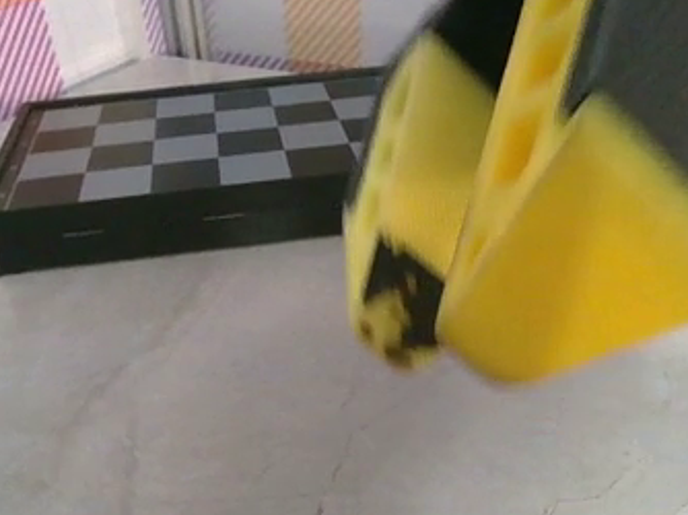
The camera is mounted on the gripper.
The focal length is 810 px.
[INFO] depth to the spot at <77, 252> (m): 0.46
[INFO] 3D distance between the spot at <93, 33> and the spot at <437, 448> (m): 0.62
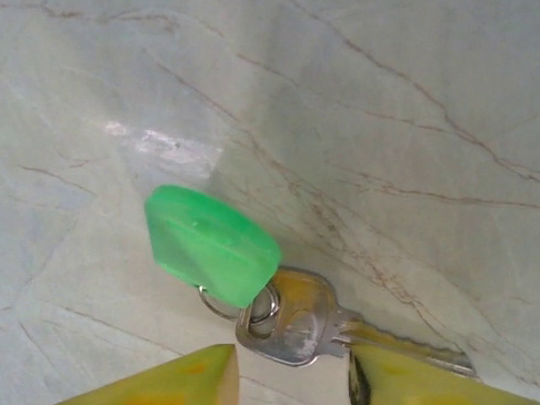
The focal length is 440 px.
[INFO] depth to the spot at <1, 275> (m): 0.12
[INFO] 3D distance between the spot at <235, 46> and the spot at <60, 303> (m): 0.08
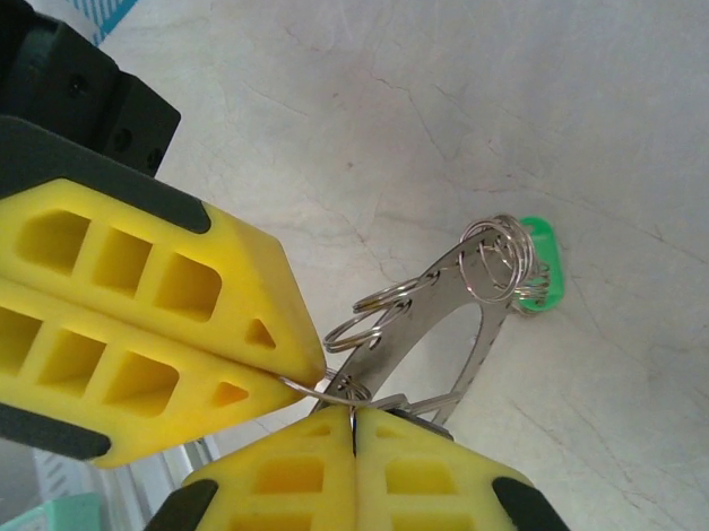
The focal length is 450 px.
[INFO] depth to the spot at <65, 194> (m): 0.07
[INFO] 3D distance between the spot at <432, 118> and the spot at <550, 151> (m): 0.07
